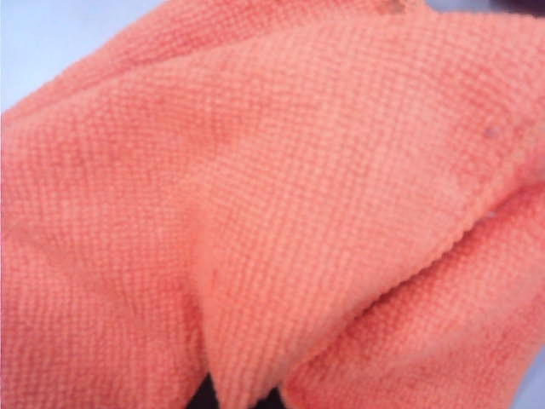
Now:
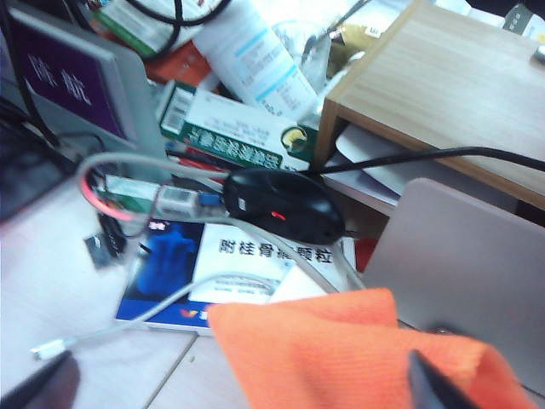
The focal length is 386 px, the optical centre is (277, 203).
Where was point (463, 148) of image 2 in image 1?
out of view
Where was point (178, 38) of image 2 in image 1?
out of view
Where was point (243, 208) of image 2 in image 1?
out of view
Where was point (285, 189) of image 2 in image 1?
out of view
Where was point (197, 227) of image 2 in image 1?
out of view
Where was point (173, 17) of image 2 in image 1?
out of view
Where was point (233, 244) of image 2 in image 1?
out of view
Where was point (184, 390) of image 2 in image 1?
out of view
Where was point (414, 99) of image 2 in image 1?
out of view
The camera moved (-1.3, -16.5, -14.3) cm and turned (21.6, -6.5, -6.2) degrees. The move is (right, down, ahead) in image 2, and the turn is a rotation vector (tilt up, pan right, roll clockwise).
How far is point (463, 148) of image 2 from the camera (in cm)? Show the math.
Match in image 1: out of view, so can't triangulate
Depth by eye ≈ 26.5 cm
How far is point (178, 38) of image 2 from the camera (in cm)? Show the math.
Match in image 1: out of view, so can't triangulate
Depth by eye ≈ 37.4 cm
